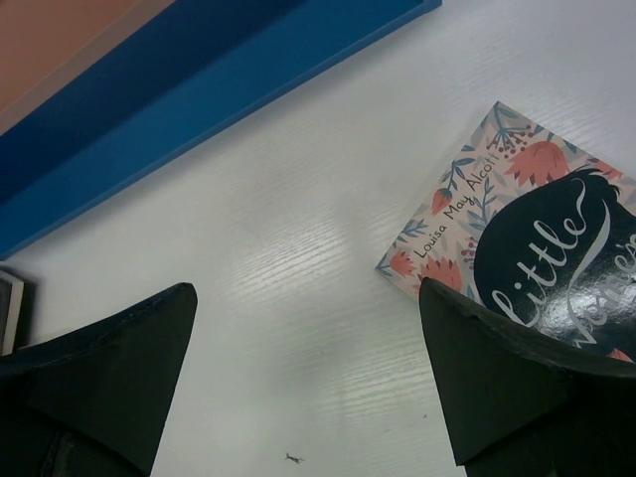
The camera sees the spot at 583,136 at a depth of 9 in.
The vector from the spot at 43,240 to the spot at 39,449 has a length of 17 in.
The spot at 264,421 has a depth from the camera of 13 in.
